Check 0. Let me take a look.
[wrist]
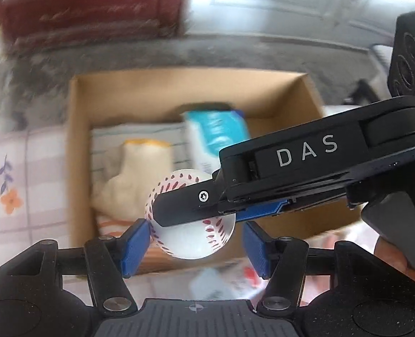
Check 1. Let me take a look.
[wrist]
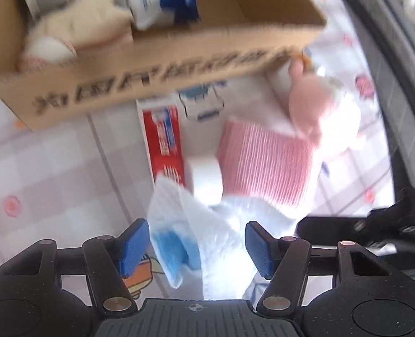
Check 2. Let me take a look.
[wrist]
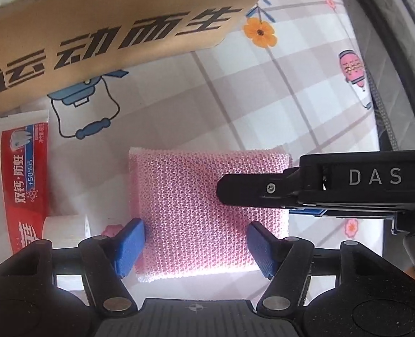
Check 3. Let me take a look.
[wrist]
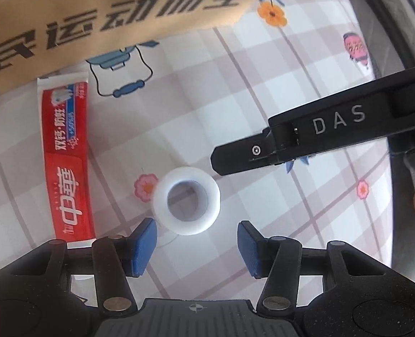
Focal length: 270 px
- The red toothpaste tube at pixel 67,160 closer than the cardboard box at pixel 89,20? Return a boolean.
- False
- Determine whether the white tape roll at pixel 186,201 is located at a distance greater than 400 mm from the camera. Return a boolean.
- False
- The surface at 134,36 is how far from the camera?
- Roughly 190 mm.
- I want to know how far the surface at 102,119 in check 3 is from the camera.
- Roughly 194 mm.
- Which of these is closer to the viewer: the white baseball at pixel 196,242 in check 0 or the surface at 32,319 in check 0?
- The surface at 32,319 in check 0.
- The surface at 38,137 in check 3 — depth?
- Roughly 175 mm.
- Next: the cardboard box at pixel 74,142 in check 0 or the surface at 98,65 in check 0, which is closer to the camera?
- The cardboard box at pixel 74,142 in check 0.
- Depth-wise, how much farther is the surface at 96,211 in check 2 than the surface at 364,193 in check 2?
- Roughly 78 mm.
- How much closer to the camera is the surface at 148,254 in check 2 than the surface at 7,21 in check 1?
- 31 mm.
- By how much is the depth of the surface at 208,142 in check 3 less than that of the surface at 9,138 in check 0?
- 122 mm.
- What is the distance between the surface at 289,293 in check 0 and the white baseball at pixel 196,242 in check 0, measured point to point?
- Roughly 84 mm.
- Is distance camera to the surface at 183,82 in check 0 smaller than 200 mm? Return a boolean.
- False
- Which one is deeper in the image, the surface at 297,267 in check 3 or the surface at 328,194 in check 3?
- The surface at 328,194 in check 3.
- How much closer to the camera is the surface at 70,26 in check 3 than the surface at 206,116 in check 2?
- 68 mm.
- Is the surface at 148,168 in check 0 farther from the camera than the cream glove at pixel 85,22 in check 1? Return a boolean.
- True
